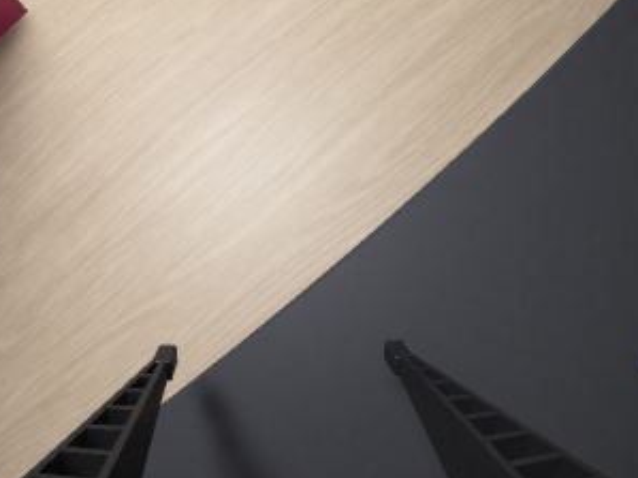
Operator: How far away does pixel (286, 92) sit from the point where this was shot? Give it in m. Tell me briefly.
Robot: Pixel (286, 92) is at a depth of 0.91 m.
Operator: What's farther from the viewpoint: pixel (624, 114) or pixel (374, 3)? Answer in a sentence.
Robot: Between pixel (374, 3) and pixel (624, 114), the one that lies farther from the camera is pixel (374, 3).
Operator: camera to pixel (626, 77) distance pls
Give it in m. Tell me briefly.
Robot: The depth at pixel (626, 77) is 0.20 m.
Operator: I want the one farther from the camera, pixel (560, 84) or pixel (41, 338). Answer in a sentence.
Robot: Of pixel (560, 84) and pixel (41, 338), the camera is farther from pixel (41, 338).
Operator: Checking: how far is pixel (163, 242) from pixel (374, 3)? Give it in m. Tell me briefly.
Robot: Pixel (163, 242) and pixel (374, 3) are 0.62 m apart.
Operator: How far back from the lens is pixel (163, 242)? Give it in m. Tell me briefly.
Robot: Pixel (163, 242) lies at roughly 0.86 m from the camera.
Operator: From pixel (41, 338), how far is pixel (624, 114)? Give it in m. Tell me briefly.
Robot: The Euclidean distance from pixel (41, 338) to pixel (624, 114) measures 0.95 m.
Operator: What is the true 3D distance from pixel (560, 84) to pixel (286, 92)? Give it in m. Tell me briefly.
Robot: From pixel (560, 84) to pixel (286, 92) it is 0.75 m.
